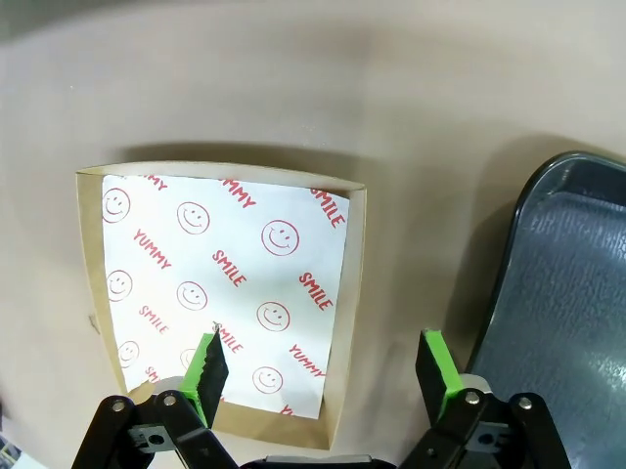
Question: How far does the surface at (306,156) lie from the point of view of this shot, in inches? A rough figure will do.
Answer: approx. 6 inches

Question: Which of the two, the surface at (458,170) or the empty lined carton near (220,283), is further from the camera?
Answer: the empty lined carton near (220,283)

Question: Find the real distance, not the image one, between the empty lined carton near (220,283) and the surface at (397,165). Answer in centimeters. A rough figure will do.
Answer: approx. 10 centimeters

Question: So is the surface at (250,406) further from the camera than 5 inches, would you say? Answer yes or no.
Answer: yes

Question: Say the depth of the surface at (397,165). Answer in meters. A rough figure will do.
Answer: approx. 0.15 meters

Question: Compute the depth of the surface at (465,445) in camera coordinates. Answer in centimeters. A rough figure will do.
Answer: approx. 7 centimeters

